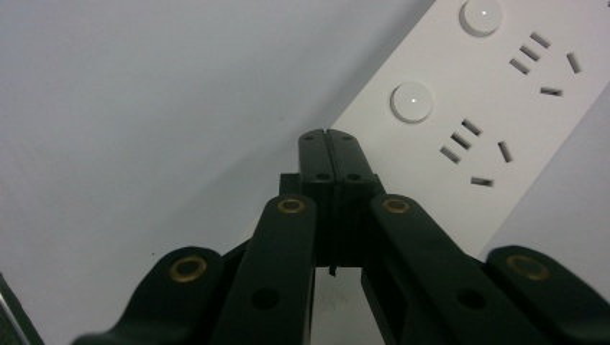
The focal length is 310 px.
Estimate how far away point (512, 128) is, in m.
0.111
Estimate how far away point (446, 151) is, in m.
0.111
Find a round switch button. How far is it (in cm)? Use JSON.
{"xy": [412, 102], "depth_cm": 11.2}
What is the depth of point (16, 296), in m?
0.138
